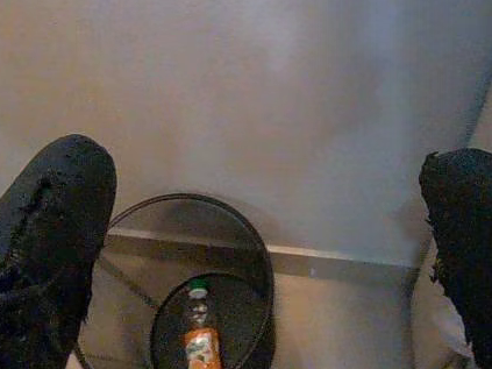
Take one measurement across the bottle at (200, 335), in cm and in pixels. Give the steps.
Real size ≈ 5.5 cm
Endpoints: (184, 337), (217, 335)
Size in pixels = sqrt((217 - 184)^2 + (337 - 335)^2) = 33 px
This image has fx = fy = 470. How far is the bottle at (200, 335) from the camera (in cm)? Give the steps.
Depth = focal length * real size / size in pixels = 470 * 5.5 / 33 = 78.3 cm
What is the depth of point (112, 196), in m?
0.098
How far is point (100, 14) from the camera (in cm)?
41.3
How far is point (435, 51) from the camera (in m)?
0.370
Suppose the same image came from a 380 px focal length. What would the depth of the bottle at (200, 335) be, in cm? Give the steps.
Depth = focal length * real size / size in pixels = 380 * 5.5 / 33 = 63.3 cm
